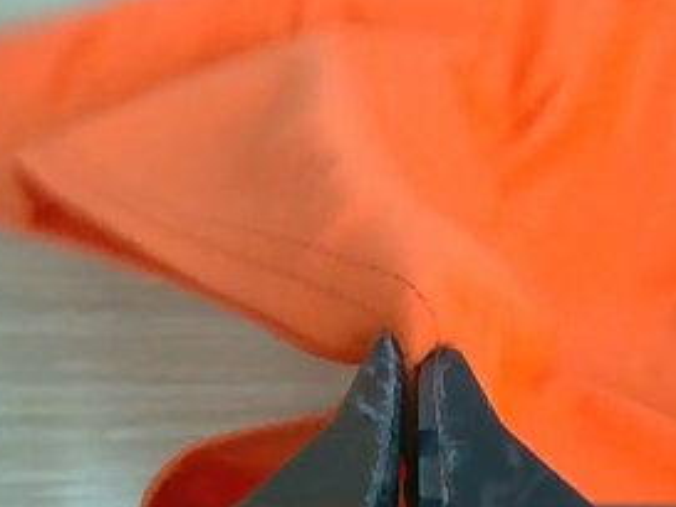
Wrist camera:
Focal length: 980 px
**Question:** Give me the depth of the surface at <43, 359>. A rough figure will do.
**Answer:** approx. 43 centimeters

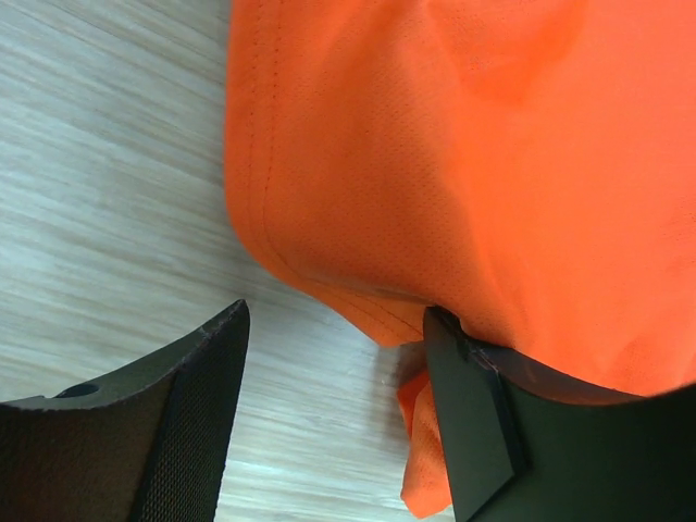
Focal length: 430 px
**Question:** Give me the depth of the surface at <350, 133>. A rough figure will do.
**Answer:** approx. 13 centimeters

